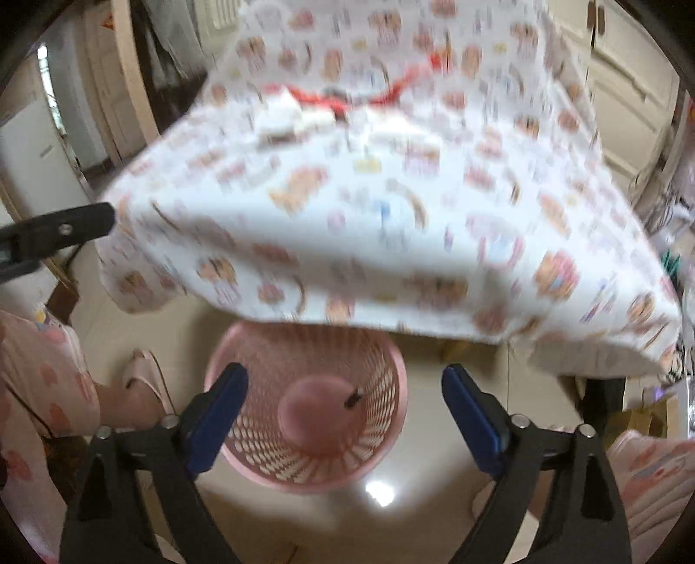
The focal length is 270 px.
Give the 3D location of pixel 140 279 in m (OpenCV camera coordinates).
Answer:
(-0.244, -0.016, 0.247)

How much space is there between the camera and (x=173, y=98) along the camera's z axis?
55.5 centimetres

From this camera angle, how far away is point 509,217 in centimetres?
12.7

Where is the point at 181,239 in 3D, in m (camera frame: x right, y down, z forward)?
(-0.126, -0.041, 0.173)

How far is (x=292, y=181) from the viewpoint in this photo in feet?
0.481

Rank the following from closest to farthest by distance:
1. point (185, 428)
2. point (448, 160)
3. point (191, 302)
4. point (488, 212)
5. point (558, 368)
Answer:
point (185, 428), point (488, 212), point (448, 160), point (558, 368), point (191, 302)

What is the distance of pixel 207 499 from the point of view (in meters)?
0.350

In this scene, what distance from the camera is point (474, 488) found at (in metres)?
0.358

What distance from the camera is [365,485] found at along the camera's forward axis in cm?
38.1

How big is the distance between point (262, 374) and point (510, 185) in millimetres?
411

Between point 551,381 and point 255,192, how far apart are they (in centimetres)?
68.1

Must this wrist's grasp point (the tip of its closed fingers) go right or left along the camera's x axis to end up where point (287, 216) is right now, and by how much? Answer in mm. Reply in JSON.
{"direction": "left", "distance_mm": 32}

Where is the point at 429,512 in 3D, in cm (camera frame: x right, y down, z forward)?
(15.2, 39.9, 34.1)

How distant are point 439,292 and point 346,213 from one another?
0.068 metres

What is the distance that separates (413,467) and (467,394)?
0.426 m

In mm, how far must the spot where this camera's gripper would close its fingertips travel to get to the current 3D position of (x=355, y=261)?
54

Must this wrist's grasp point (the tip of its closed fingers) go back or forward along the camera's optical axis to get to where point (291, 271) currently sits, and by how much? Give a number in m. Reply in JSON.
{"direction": "forward", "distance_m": 0.046}

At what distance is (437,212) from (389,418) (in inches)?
9.65

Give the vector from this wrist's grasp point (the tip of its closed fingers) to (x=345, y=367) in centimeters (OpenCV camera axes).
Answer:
(-0.2, 9.6, 32.9)

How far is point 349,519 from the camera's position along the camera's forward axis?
0.343 metres

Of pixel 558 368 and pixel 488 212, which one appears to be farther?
pixel 558 368

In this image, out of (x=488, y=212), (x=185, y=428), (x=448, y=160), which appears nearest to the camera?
(x=185, y=428)

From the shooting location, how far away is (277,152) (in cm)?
17.3

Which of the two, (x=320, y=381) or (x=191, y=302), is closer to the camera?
(x=320, y=381)

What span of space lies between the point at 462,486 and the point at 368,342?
1.150 feet

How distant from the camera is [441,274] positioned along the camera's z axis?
12.8 cm

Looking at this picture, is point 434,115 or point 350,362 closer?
point 434,115
